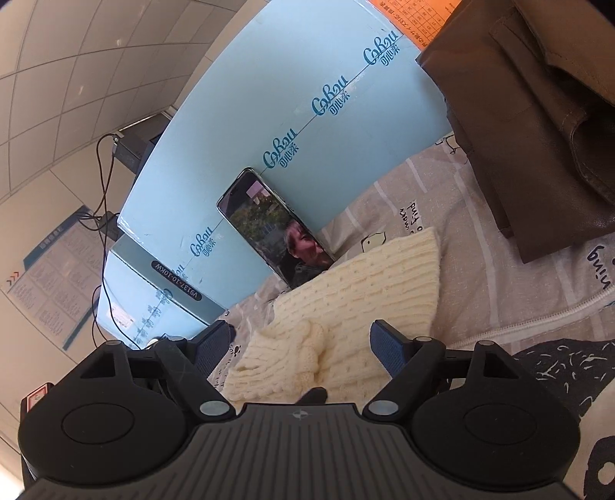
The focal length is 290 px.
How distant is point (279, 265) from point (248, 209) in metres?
0.080

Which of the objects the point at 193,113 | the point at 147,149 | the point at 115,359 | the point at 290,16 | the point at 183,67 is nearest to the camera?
the point at 115,359

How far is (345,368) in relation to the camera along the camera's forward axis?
177mm

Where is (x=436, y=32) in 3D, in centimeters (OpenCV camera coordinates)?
(18.0, -29.3, 25.6)

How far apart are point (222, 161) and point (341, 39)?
20.8cm

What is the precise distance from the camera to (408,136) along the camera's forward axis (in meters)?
0.300

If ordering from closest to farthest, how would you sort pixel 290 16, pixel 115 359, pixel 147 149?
pixel 115 359 → pixel 290 16 → pixel 147 149

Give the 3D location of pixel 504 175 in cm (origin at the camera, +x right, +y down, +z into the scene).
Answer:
(11.2, -4.4, 12.3)

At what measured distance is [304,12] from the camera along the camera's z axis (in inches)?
9.33

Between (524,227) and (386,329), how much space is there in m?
0.094

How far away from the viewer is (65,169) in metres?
2.117

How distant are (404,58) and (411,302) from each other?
27.4cm

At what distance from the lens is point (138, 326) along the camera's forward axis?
639 millimetres

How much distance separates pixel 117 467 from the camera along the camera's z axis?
3.2 cm

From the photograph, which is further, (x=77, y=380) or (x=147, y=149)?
(x=147, y=149)

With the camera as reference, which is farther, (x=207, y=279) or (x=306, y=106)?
(x=207, y=279)

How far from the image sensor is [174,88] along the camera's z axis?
3.343m

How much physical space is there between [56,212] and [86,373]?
9.400ft

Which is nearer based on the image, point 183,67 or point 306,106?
point 306,106

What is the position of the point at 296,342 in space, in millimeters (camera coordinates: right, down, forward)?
(-2, 67, 219)

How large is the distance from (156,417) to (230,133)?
329 millimetres

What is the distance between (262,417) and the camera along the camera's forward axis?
5.2cm

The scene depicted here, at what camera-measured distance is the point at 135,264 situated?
46.7 centimetres
